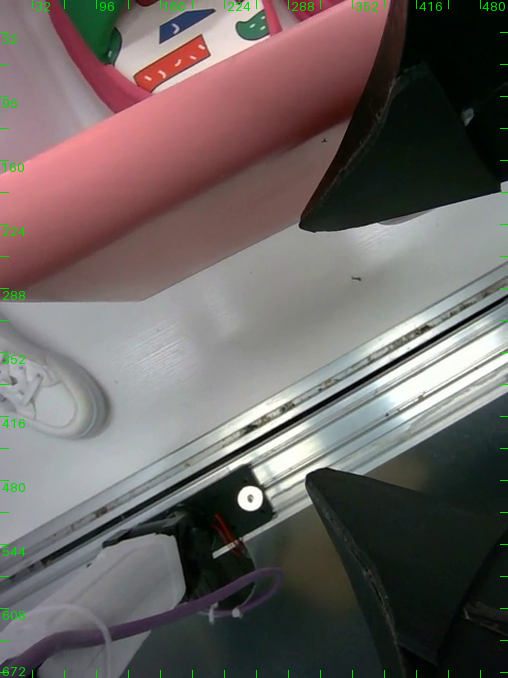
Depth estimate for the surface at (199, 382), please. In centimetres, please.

50.0 centimetres

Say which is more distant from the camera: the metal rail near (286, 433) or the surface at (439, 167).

the metal rail near (286, 433)

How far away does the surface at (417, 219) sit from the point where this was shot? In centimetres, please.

49.6 centimetres

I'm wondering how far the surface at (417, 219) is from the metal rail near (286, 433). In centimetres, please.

29.7 centimetres

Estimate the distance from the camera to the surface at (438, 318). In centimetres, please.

48.8 centimetres

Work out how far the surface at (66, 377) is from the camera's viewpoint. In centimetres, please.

46.8 centimetres

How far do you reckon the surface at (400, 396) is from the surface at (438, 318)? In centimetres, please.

10.2 centimetres

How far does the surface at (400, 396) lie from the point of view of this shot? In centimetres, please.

48.5 centimetres

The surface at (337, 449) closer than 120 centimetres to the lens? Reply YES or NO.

YES

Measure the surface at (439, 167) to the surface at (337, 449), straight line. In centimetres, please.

43.0 centimetres

